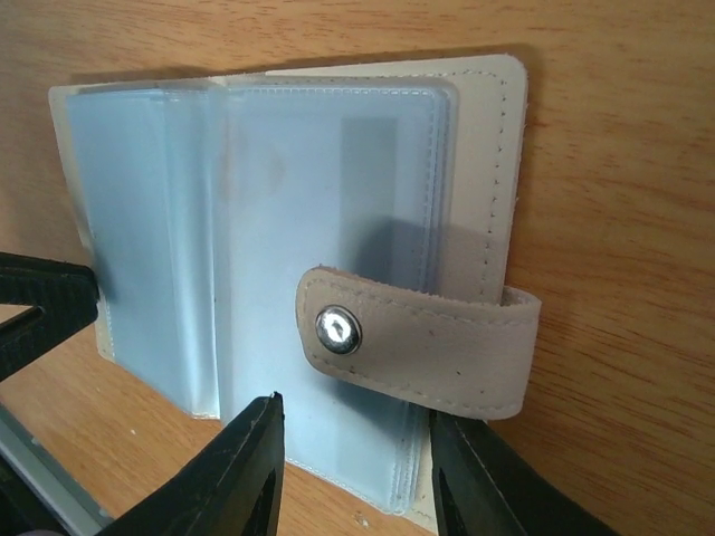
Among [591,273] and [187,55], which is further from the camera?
[187,55]

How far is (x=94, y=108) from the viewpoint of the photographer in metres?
0.129

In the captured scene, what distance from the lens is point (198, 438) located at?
15.8 centimetres

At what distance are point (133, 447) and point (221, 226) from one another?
132 millimetres

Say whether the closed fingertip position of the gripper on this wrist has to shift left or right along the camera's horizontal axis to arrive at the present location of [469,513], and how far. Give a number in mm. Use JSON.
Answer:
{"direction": "right", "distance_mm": 18}

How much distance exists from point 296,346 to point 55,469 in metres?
0.261

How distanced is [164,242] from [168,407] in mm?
75

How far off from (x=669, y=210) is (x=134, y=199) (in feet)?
0.421

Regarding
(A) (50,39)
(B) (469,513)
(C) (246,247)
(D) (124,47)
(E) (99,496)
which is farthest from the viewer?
(E) (99,496)

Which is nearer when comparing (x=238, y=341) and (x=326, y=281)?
(x=326, y=281)

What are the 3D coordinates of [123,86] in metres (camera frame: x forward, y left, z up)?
(0.130, 0.069, 0.053)

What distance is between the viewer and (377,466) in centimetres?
10.1

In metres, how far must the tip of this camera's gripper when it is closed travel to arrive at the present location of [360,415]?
0.004

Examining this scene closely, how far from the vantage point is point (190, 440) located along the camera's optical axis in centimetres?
16.1

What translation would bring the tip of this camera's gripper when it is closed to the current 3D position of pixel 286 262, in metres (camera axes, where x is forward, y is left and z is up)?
(0.007, 0.016, 0.034)

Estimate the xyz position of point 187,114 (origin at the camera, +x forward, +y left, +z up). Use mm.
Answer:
(109, 42, 38)

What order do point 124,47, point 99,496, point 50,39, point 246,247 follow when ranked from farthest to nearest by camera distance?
point 99,496, point 50,39, point 124,47, point 246,247

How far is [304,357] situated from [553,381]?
54 mm

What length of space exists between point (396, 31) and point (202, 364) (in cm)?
10.2

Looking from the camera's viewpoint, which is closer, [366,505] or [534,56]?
[534,56]

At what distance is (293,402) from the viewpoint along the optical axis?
11.1 cm

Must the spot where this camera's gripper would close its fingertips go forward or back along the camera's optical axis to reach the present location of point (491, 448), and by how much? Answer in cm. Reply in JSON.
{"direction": "back", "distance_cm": 2.7}

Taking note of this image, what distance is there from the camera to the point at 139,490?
0.637 ft

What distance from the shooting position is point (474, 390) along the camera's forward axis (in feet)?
0.248

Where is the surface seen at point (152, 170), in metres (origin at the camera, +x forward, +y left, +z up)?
(0.119, 0.055, 0.026)

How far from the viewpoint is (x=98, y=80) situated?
0.147 m

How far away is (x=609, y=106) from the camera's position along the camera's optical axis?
7.0 centimetres
